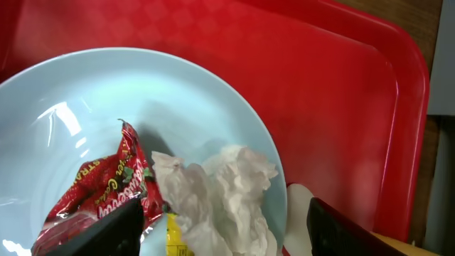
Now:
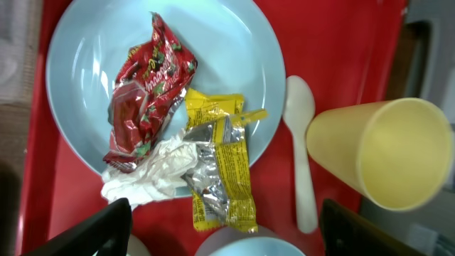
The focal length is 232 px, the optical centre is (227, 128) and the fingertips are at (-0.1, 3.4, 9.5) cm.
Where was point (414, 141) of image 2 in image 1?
out of view
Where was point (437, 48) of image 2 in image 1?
out of view
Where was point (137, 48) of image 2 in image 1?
[93, 166]
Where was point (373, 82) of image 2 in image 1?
[396, 189]
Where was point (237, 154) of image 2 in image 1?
out of view
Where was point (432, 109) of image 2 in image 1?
out of view
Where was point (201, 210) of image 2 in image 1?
out of view
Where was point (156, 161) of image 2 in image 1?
out of view
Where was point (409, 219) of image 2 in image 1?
out of view
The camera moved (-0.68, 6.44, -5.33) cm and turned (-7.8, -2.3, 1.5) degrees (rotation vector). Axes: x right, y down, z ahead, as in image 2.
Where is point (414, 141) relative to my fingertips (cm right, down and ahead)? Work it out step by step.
Same point in image 1: out of view, so can't triangulate
Estimated depth ≈ 17.7 cm
Right of the camera ≈ 14.5 cm
Down from the camera ≈ 0.9 cm
Offset = (right, down, depth) - fingertips = (14.5, 0.9, 17.7) - (-0.1, 3.4, 9.5) = (14.6, -2.5, 8.2) cm
Between the fingers? no
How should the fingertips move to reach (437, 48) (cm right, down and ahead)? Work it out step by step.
Same point in image 1: out of view, so can't triangulate
Estimated depth ≈ 20.4 cm
Right of the camera ≈ 18.8 cm
Down from the camera ≈ -7.2 cm
Offset = (right, down, depth) - fingertips = (18.8, -7.2, 20.4) - (-0.1, 3.4, 9.5) = (18.9, -10.6, 10.9) cm
Between the fingers? no
